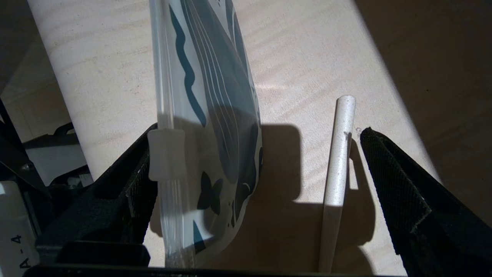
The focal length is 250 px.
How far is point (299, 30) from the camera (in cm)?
16.0
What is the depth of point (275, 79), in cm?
15.8
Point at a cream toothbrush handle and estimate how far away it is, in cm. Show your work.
Position in the image: (340, 154)
Endpoints: (325, 182), (346, 185)
Apparent size = √((346 − 325)² + (185 − 182)²) = 21 px
Real size ≈ 1.3 cm
Depth = focal length × real size ÷ apparent size = 250 × 1.3 ÷ 21 = 15.5 cm
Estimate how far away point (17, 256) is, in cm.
27.2
